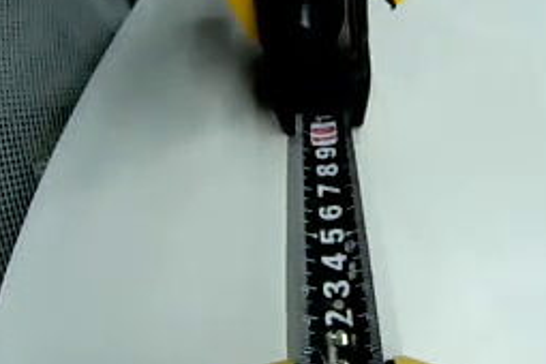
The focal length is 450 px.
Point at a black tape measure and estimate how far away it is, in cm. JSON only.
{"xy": [341, 332], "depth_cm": 12.3}
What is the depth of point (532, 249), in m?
0.154
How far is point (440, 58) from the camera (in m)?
0.238
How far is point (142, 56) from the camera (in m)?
0.256
